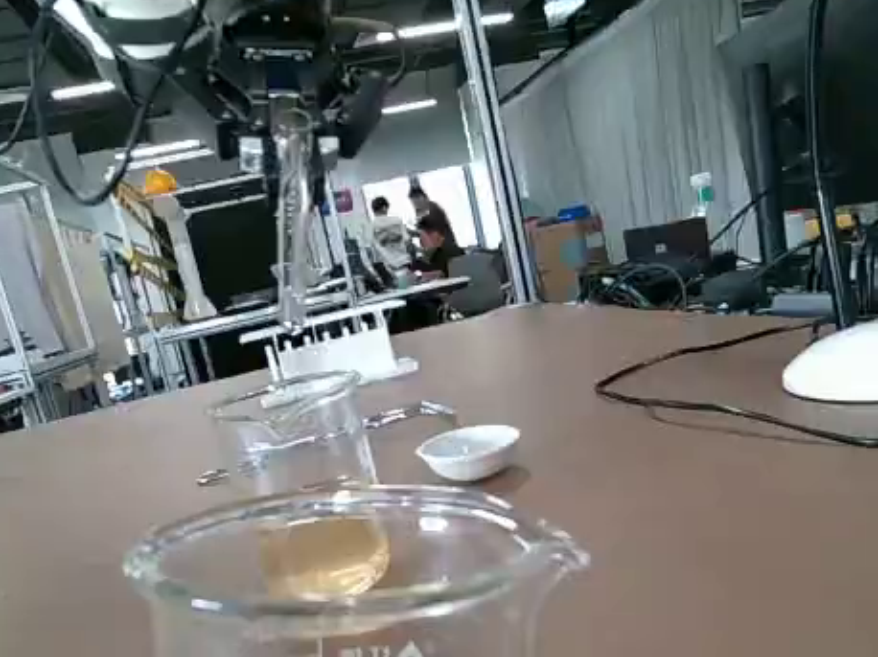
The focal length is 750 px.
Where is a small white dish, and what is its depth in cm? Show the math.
Location: (466, 454)
Opposite edges: (418, 453), (512, 453)
Apparent span = 512 - 418 = 94 px
True span ≈ 6.5 cm
Depth = focal length * true span / apparent span = 750 * 6.5 / 94 = 51.9 cm
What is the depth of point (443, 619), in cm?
9.7
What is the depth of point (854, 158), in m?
1.071
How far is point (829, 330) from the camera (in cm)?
70.8
